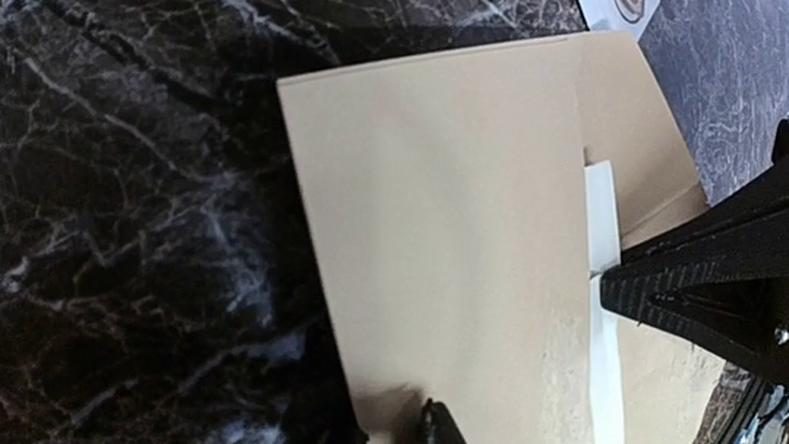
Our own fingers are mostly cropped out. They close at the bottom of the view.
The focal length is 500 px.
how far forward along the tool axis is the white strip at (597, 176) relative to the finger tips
6.1 cm

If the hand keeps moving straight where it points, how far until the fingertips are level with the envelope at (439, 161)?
3.0 cm

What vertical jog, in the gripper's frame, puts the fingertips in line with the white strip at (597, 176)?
2.6 cm up

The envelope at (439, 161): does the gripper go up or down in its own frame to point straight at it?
up

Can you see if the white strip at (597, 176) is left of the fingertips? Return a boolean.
false

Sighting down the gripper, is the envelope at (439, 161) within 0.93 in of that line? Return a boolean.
false

